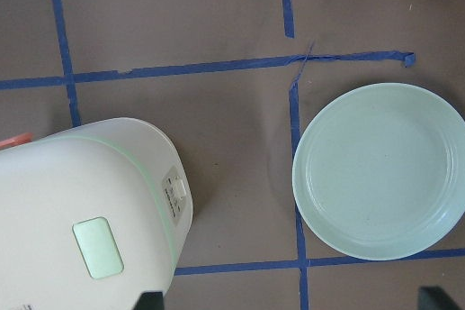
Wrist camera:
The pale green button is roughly 25 mm across.
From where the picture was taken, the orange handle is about 330 mm away.
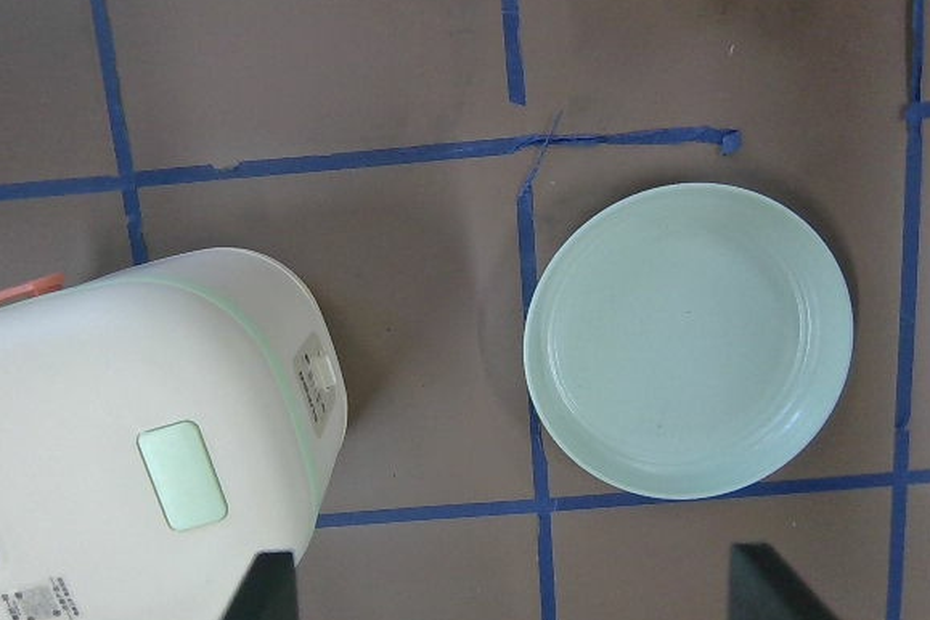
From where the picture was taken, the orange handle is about 334 mm away.
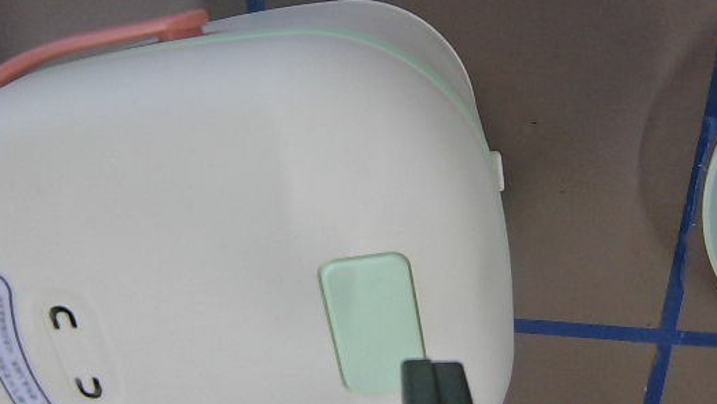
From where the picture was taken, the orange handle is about 198 mm away.
